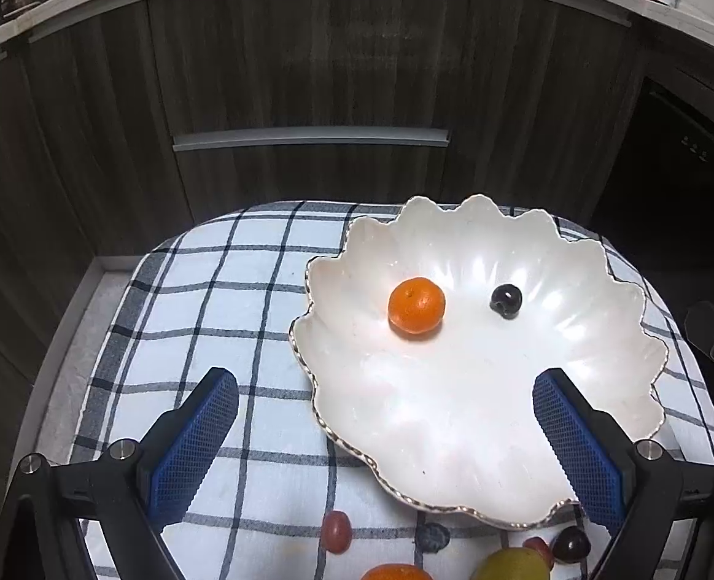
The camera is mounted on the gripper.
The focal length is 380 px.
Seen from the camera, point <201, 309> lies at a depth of 32.5 centimetres.
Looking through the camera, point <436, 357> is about 29.4 centimetres away.
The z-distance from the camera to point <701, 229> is 43.7 centimetres.
